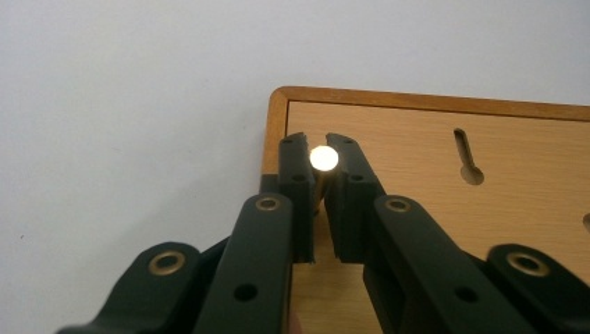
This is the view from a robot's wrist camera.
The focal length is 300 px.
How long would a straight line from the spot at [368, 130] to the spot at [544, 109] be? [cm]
9.0 cm

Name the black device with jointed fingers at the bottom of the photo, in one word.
Gripper

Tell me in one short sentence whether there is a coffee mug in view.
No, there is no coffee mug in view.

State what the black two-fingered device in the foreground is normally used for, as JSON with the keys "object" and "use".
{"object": "robot gripper", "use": "grasping and holding objects"}

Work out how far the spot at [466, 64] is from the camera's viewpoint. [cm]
18.7 cm

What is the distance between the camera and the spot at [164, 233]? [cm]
12.6 cm

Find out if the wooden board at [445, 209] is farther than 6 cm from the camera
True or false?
True

